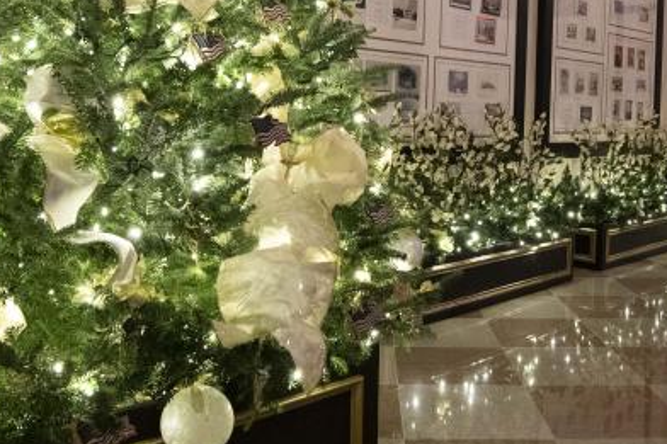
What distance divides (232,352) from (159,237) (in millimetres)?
322

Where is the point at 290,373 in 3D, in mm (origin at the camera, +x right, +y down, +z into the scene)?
(-84, 309, 1580)

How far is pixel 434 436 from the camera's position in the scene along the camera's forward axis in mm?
2209

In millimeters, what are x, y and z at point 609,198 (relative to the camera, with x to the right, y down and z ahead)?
(1750, -157, 4533)

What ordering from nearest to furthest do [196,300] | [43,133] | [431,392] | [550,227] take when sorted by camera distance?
[43,133]
[196,300]
[431,392]
[550,227]

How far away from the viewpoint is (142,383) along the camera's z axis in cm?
135

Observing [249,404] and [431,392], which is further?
[431,392]

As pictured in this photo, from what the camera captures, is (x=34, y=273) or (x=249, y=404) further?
(x=249, y=404)

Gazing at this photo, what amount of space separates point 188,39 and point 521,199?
114 inches

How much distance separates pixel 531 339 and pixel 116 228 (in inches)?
88.7

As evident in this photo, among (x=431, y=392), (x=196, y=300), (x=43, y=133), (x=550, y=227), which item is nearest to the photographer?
(x=43, y=133)

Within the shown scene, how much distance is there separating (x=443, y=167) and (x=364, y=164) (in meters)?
2.25

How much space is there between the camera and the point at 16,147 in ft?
3.98

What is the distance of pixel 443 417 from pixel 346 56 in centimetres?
123

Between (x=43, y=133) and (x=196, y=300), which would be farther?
(x=196, y=300)

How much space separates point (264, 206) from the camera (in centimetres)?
130

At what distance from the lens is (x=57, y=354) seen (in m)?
1.28

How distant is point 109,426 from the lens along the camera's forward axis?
133 centimetres

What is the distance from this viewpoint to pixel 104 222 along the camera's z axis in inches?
49.7

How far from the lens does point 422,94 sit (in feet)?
13.0

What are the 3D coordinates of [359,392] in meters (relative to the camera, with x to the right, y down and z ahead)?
(0.07, 0.41, 1.86)

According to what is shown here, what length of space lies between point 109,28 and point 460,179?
8.49ft

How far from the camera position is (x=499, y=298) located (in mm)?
3670
